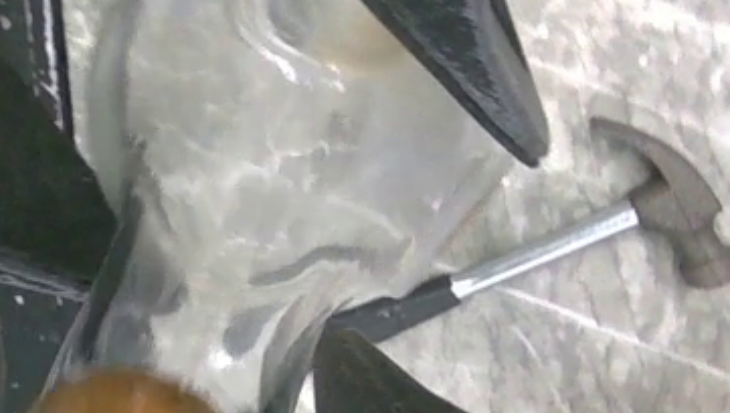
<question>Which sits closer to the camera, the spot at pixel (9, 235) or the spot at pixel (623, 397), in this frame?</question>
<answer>The spot at pixel (9, 235)</answer>
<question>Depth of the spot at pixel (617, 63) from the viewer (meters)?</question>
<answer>About 0.308 m</answer>
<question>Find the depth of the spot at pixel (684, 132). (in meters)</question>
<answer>About 0.311 m</answer>
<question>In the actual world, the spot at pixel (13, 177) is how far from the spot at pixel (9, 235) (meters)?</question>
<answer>About 0.014 m</answer>
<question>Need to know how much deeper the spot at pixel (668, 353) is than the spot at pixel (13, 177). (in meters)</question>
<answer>About 0.171 m</answer>
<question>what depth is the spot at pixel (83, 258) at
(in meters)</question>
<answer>About 0.169 m</answer>
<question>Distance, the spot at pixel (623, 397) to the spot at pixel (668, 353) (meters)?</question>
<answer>About 0.023 m</answer>
